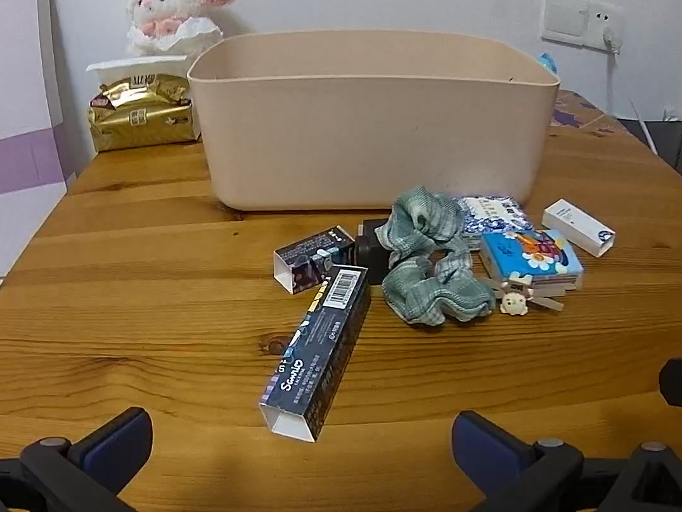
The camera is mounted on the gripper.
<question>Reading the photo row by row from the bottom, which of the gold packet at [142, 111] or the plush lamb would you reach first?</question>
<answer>The gold packet</answer>
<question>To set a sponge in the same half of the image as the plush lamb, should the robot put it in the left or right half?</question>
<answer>Left</answer>
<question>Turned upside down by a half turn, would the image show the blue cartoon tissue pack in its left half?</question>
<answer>Yes</answer>
